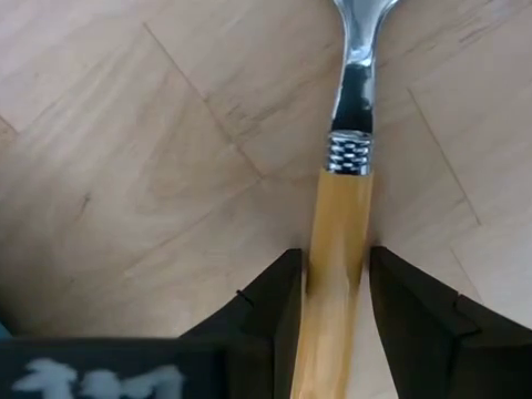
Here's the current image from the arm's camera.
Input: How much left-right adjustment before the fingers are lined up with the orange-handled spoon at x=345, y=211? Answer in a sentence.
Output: The off-center distance of the orange-handled spoon at x=345, y=211 from the gripper centerline is 1 millimetre to the right.
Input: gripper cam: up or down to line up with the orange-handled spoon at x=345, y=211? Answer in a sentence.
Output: For the jaws to point directly at the orange-handled spoon at x=345, y=211, the camera frame direction is up.
